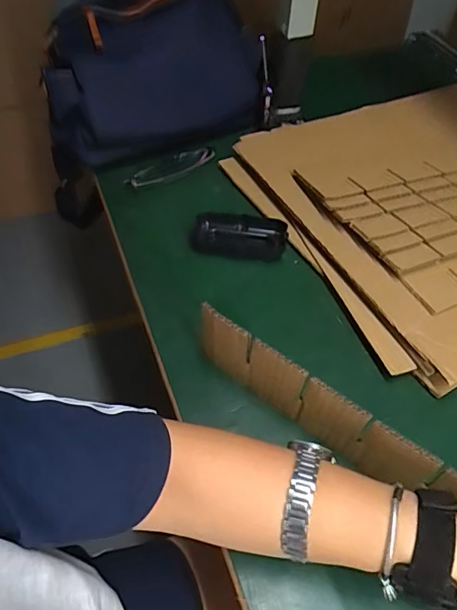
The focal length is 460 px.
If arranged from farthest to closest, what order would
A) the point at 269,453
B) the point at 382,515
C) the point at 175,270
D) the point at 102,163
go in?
the point at 102,163 > the point at 175,270 > the point at 269,453 > the point at 382,515

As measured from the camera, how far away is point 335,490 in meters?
0.297

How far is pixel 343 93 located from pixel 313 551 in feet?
2.332

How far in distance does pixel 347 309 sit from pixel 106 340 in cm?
92.0

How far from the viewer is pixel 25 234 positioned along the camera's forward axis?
1204 millimetres

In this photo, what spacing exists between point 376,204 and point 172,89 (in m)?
0.416

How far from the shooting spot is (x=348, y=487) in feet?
0.975

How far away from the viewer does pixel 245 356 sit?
416 mm

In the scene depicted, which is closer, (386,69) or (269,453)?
(269,453)

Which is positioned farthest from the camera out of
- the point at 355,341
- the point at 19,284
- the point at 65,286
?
the point at 19,284

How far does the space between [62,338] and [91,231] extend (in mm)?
521

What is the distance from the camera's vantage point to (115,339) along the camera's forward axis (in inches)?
50.25

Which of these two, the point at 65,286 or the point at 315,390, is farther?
the point at 65,286

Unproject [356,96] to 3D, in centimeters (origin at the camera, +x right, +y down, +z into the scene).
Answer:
(22.0, -35.8, 79.9)

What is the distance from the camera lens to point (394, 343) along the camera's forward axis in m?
0.462

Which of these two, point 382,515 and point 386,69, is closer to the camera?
point 382,515

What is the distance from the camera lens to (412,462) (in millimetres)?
337

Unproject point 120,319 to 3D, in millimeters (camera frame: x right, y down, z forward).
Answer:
(-286, 37, 1230)

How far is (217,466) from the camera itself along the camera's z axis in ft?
1.039

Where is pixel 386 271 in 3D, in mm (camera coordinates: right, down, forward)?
(172, -37, 504)

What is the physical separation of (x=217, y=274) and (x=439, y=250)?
24.9 cm

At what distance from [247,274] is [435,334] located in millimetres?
214

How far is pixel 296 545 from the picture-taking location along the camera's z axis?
0.971 ft
